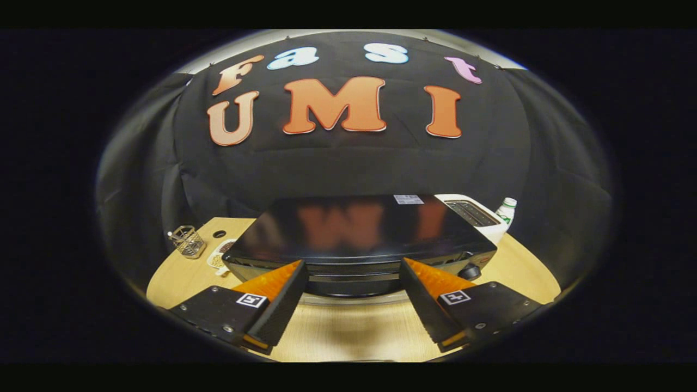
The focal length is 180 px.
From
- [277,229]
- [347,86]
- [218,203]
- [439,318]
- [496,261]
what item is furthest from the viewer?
[218,203]

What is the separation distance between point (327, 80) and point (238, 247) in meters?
0.77

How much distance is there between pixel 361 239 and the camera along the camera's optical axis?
241mm

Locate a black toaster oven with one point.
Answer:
(354, 228)

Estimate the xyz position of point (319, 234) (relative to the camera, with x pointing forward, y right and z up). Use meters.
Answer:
(0.254, -0.048, -0.052)

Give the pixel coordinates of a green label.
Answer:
(506, 210)

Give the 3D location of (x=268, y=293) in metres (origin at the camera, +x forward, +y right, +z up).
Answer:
(0.090, -0.053, -0.066)

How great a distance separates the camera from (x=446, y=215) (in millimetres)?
302

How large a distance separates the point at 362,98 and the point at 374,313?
32.01 inches

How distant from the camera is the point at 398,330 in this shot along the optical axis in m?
0.24

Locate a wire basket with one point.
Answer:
(188, 241)

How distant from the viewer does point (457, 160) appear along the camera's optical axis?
72.6cm

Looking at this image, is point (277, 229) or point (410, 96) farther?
point (410, 96)

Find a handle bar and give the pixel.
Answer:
[354, 277]

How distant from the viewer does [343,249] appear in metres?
0.22

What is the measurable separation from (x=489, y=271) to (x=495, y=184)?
0.69 metres

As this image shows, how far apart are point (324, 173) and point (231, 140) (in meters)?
0.54

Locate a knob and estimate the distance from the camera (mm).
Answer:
(469,271), 208 mm

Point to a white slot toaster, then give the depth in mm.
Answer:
[475,215], 426 mm

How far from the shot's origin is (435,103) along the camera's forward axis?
608mm

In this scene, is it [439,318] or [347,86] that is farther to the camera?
[347,86]

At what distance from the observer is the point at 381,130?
67.7cm

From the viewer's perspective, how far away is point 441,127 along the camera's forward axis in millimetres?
661
